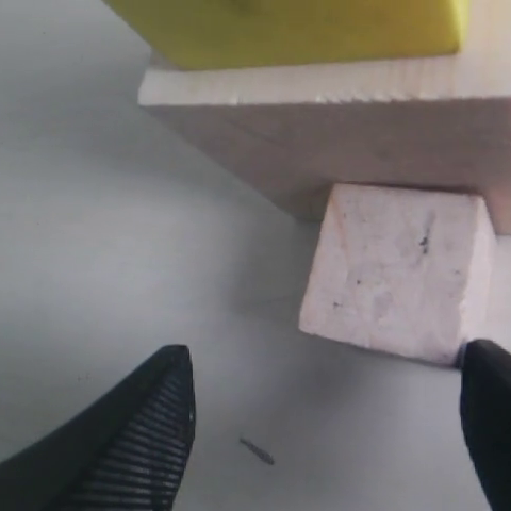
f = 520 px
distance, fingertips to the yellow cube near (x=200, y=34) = 78 mm
